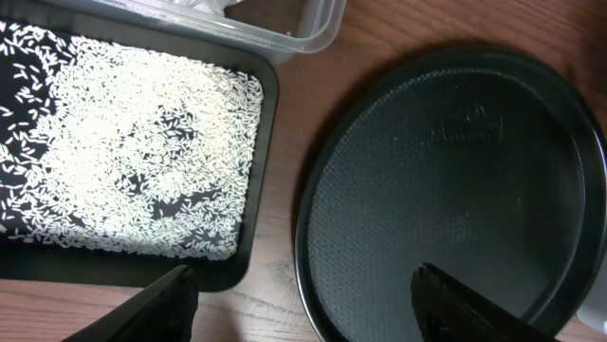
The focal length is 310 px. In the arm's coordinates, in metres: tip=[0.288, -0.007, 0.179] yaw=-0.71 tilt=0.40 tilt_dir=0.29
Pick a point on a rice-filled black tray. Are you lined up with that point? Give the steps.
Rice-filled black tray: pixel (68, 260)
Where the gripper would land: (260, 184)
Gap right in the image ≈ -0.153 m
Gap up in the image ≈ -0.057 m
Image right, in the arm's axes = (cos(yaw), sin(yaw)) = (cos(-0.71), sin(-0.71)) = (0.758, -0.652)
Image up, in the arm's axes = (-sin(yaw), cos(yaw)) = (0.652, 0.758)
Move = gap right × image right + gap up × image up = -0.153 × (0.758, -0.652) + (-0.057) × (0.652, 0.758) = (-0.153, 0.057) m
Goal = tip + move = (0.288, -0.007) + (-0.153, 0.057) = (0.135, 0.050) m
Distance to move = √((-0.153)² + 0.057²) = 0.163 m
Lined up (within 0.02 m)? 0.163 ≥ 0.02, so no
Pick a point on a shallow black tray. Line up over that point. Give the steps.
Shallow black tray: pixel (49, 262)
Where the gripper would land: (260, 184)
Gap right in the image ≈ -0.165 m
Gap up in the image ≈ -0.056 m
Image right, in the arm's axes = (cos(yaw), sin(yaw)) = (cos(-0.71), sin(-0.71)) = (0.758, -0.652)
Image up, in the arm's axes = (-sin(yaw), cos(yaw)) = (0.652, 0.758)
Move = gap right × image right + gap up × image up = -0.165 × (0.758, -0.652) + (-0.056) × (0.652, 0.758) = (-0.162, 0.065) m
Goal = tip + move = (0.288, -0.007) + (-0.162, 0.065) = (0.126, 0.058) m
Distance to move = √((-0.162)² + 0.065²) = 0.175 m
Lined up before moving (within 0.02 m)? 0.175 ≥ 0.02, so no
